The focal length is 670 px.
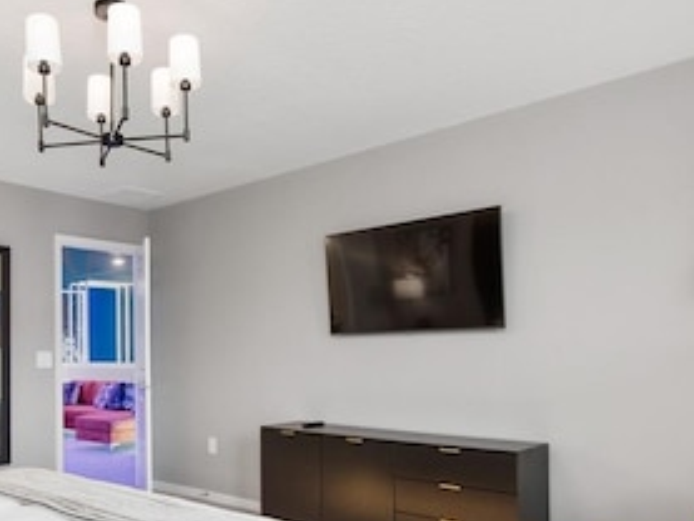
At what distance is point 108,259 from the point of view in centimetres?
547

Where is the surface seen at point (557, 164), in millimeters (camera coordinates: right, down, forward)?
(1022, -454, 3791)

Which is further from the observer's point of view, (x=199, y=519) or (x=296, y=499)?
(x=296, y=499)

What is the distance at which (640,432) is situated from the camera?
3.38 m

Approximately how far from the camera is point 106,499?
6.98ft

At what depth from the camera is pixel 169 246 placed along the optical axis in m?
5.47

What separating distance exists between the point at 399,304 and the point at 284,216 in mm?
1161

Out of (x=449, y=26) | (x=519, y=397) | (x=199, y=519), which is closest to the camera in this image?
(x=199, y=519)

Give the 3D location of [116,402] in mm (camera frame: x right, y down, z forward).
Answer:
(-2444, 1491, 6672)

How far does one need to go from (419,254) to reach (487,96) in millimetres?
908

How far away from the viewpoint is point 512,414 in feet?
12.3

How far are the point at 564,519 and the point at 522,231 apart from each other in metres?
1.51

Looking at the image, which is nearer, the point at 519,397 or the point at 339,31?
the point at 339,31

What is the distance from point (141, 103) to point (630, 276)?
8.39ft

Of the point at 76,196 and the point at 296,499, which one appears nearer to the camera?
the point at 296,499

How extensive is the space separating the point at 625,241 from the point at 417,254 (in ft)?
3.53

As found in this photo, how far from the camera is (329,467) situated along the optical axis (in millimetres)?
3851

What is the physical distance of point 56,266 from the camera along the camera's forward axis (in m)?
4.80

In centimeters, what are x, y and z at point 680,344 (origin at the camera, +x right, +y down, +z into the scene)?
(146, 41, 334)

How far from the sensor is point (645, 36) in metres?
3.25

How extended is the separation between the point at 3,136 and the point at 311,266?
6.90ft

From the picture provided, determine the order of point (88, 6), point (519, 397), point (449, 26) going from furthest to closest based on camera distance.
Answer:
point (519, 397) > point (449, 26) > point (88, 6)

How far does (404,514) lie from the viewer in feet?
11.7
